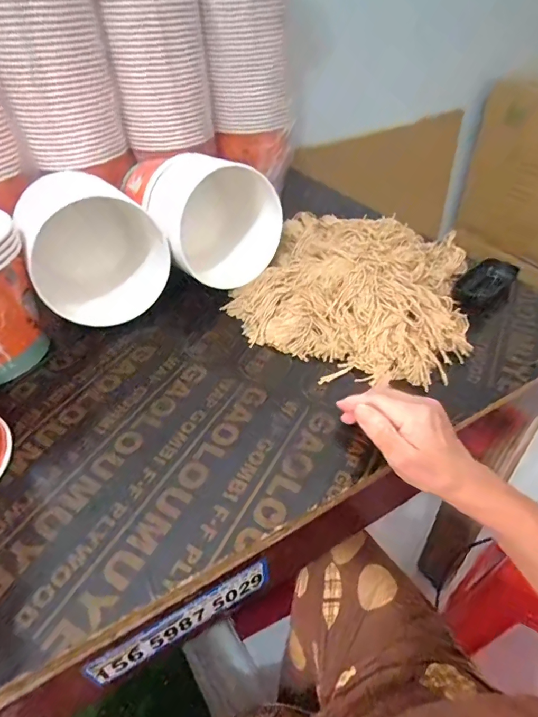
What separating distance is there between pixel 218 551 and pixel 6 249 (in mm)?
386

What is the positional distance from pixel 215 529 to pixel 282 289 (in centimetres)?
32.7

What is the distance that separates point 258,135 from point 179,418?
57.5 centimetres

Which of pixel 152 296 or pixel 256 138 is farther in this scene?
pixel 256 138

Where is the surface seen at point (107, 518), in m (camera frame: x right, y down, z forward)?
(-0.142, 0.141, 0.370)

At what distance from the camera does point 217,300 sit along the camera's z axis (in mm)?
586

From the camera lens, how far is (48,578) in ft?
1.092

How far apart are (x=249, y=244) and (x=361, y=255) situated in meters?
0.164

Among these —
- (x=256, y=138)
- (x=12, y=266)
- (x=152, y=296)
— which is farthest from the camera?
(x=256, y=138)

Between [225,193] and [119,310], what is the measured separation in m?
0.256

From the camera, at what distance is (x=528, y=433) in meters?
0.661

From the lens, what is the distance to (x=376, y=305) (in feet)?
1.657

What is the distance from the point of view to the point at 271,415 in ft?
1.483

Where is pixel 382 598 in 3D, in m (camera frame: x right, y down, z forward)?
(0.142, 0.302, 0.526)

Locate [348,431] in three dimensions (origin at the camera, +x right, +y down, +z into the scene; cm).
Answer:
(8.1, 7.4, 42.7)

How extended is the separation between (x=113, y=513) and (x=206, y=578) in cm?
10.3

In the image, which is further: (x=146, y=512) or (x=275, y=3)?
(x=275, y=3)

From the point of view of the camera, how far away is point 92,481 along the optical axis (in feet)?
1.305

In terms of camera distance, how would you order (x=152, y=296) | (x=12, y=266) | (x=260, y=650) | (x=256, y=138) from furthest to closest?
(x=260, y=650) > (x=256, y=138) > (x=152, y=296) > (x=12, y=266)

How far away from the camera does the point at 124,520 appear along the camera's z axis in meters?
0.368

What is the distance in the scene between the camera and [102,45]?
0.604m

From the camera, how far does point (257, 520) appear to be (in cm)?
35.8

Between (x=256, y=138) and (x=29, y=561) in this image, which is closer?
(x=29, y=561)
